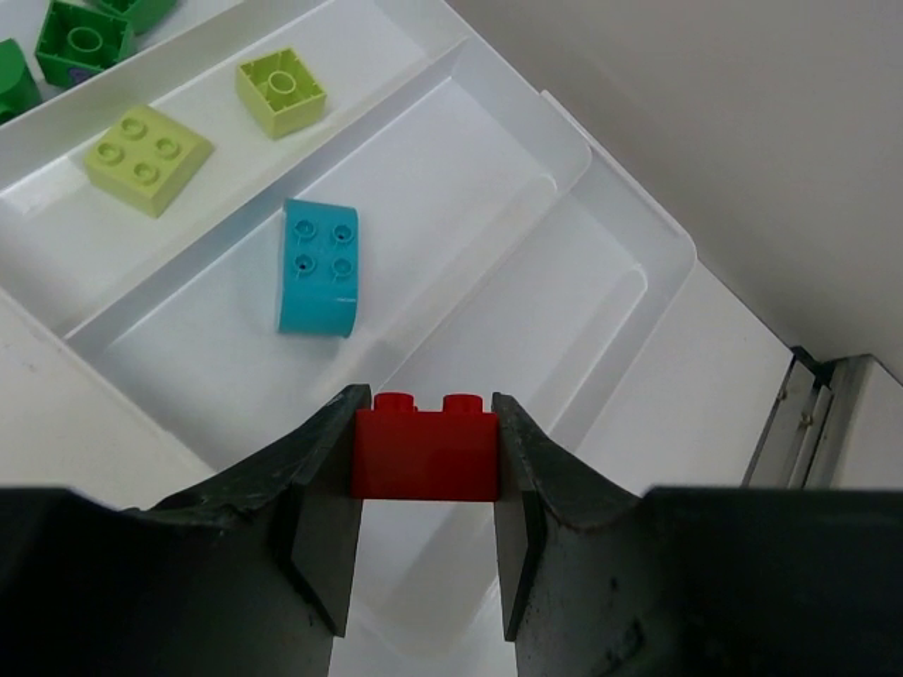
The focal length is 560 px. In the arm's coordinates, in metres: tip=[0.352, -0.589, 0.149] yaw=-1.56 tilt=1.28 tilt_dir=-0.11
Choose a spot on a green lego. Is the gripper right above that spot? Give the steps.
Green lego: at (82, 41)
Where the gripper would land: (429, 405)
Offset right in the picture ≈ -0.138 m
Offset up in the picture ≈ 0.177 m
Picture right, in the arm's axes = (cos(yaw), sin(yaw)) = (cos(-1.56), sin(-1.56)) = (0.011, -1.000)
Picture up, in the arm's axes = (-sin(yaw), cos(yaw)) = (1.000, 0.011)
Move = offset right × picture right + offset up × picture up = -0.138 × (0.011, -1.000) + 0.177 × (1.000, 0.011) = (0.175, 0.140) m
Target = tip + move = (0.352, -0.589) + (0.175, 0.140) = (0.527, -0.449) m
Distance to move = √(0.175² + 0.140²) = 0.224 m
Lined up (within 0.02 m)? 0.224 ≥ 0.02, so no
